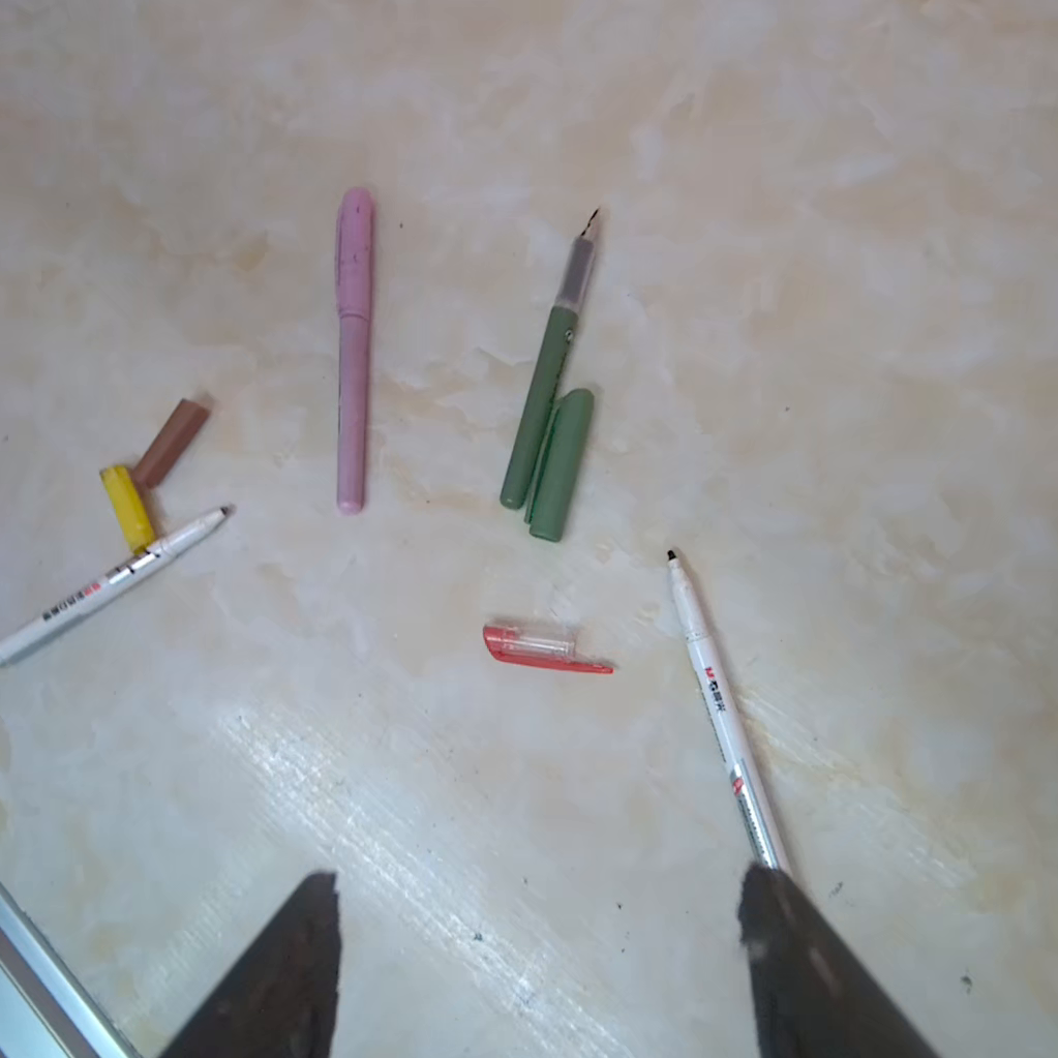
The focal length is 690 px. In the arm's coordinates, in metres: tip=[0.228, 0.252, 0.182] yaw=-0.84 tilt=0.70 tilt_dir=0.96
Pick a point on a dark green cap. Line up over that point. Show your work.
Dark green cap: pixel (564, 465)
Going straight down, the gripper lands at: (619, 755)
Error right in the image ≈ -0.018 m
Error up in the image ≈ 0.102 m
Image right, in the arm's axes = (cos(yaw), sin(yaw)) = (cos(-0.84), sin(-0.84)) = (0.667, -0.745)
Image up, in the arm's axes = (-sin(yaw), cos(yaw)) = (0.745, 0.667)
Move = error right * image right + error up * image up = -0.018 * (0.667, -0.745) + 0.102 * (0.745, 0.667) = (0.064, 0.081) m
Goal = tip + move = (0.228, 0.252) + (0.064, 0.081) = (0.292, 0.333) m
Length of the move = sqrt(0.064^2 + 0.081^2) = 0.103 m
Lined up before the move (within 0.02 m)? 0.103 >= 0.02, so no
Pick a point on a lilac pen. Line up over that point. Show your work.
Lilac pen: pixel (355, 352)
Going straight down, the gripper lands at: (619, 755)
Error right in the image ≈ -0.109 m
Error up in the image ≈ 0.156 m
Image right, in the arm's axes = (cos(yaw), sin(yaw)) = (cos(-0.84), sin(-0.84)) = (0.667, -0.745)
Image up, in the arm's axes = (-sin(yaw), cos(yaw)) = (0.745, 0.667)
Move = error right * image right + error up * image up = -0.109 * (0.667, -0.745) + 0.156 * (0.745, 0.667) = (0.044, 0.185) m
Goal = tip + move = (0.228, 0.252) + (0.044, 0.185) = (0.272, 0.437) m
Length of the move = sqrt(0.044^2 + 0.185^2) = 0.190 m
Lined up before the move (within 0.02 m)? 0.190 >= 0.02, so no
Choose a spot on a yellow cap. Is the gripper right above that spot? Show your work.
Yellow cap: pixel (124, 507)
Going straight down, the gripper lands at: (619, 755)
Error right in the image ≈ -0.215 m
Error up in the image ≈ 0.096 m
Image right, in the arm's axes = (cos(yaw), sin(yaw)) = (cos(-0.84), sin(-0.84)) = (0.667, -0.745)
Image up, in the arm's axes = (-sin(yaw), cos(yaw)) = (0.745, 0.667)
Move = error right * image right + error up * image up = -0.215 * (0.667, -0.745) + 0.096 * (0.745, 0.667) = (-0.072, 0.224) m
Goal = tip + move = (0.228, 0.252) + (-0.072, 0.224) = (0.156, 0.476) m
Length of the move = sqrt((-0.072)^2 + 0.224^2) = 0.235 m
Lined up (within 0.02 m)? 0.235 >= 0.02, so no
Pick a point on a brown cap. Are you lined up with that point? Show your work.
Brown cap: pixel (171, 442)
Going straight down, the gripper lands at: (619, 755)
Error right in the image ≈ -0.197 m
Error up in the image ≈ 0.124 m
Image right, in the arm's axes = (cos(yaw), sin(yaw)) = (cos(-0.84), sin(-0.84)) = (0.667, -0.745)
Image up, in the arm's axes = (-sin(yaw), cos(yaw)) = (0.745, 0.667)
Move = error right * image right + error up * image up = -0.197 * (0.667, -0.745) + 0.124 * (0.745, 0.667) = (-0.039, 0.229) m
Goal = tip + move = (0.228, 0.252) + (-0.039, 0.229) = (0.189, 0.481) m
Length of the move = sqrt((-0.039)^2 + 0.229^2) = 0.232 m
Lined up (within 0.02 m)? 0.232 >= 0.02, so no
